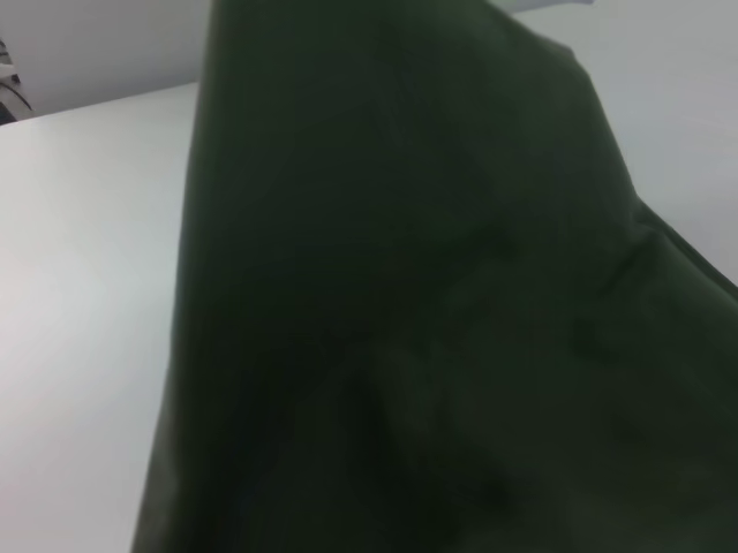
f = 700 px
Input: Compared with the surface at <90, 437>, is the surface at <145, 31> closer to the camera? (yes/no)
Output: No
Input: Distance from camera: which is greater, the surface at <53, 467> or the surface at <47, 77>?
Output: The surface at <47, 77>
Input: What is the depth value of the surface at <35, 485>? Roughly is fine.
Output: About 11 in
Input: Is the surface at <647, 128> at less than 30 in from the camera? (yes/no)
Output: Yes
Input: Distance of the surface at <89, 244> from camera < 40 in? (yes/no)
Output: Yes
